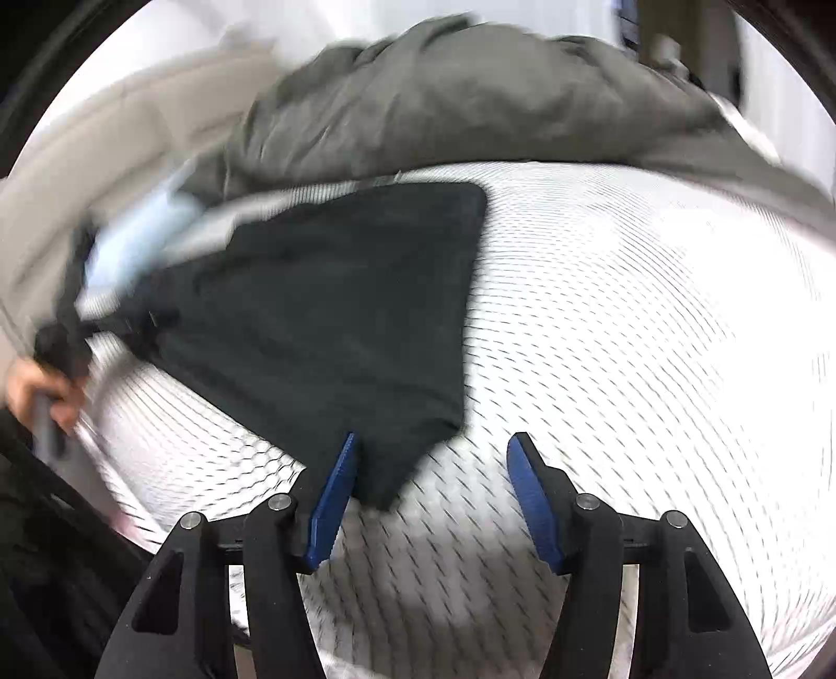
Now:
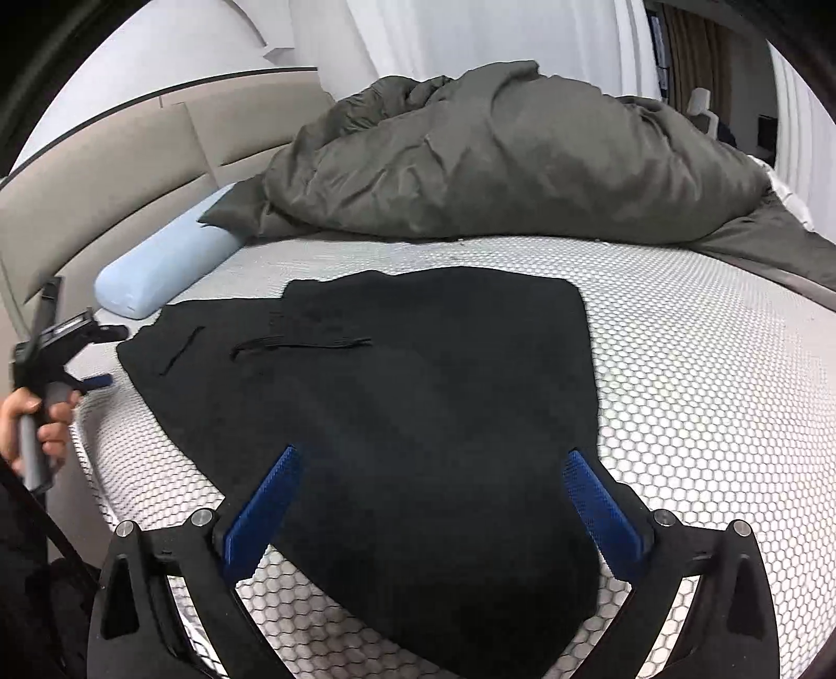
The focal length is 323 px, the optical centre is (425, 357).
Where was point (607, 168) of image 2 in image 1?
[526, 94]
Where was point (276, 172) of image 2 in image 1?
[234, 140]
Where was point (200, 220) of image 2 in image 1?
[168, 193]
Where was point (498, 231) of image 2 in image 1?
[431, 162]
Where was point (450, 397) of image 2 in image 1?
[349, 265]
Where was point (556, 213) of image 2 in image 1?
[482, 139]
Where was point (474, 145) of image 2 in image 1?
[404, 91]
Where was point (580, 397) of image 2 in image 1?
[462, 253]
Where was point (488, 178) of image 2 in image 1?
[418, 117]
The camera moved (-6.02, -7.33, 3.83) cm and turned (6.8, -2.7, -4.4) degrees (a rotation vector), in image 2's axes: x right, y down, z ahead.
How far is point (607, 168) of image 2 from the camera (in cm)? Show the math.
Same point in image 1: (526, 94)
Lens distortion: too large to triangulate
Depth by eye ≈ 35.5 cm
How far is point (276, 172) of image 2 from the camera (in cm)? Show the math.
Same point in image 1: (234, 140)
Lens distortion: too large to triangulate
Depth by eye ≈ 61.6 cm
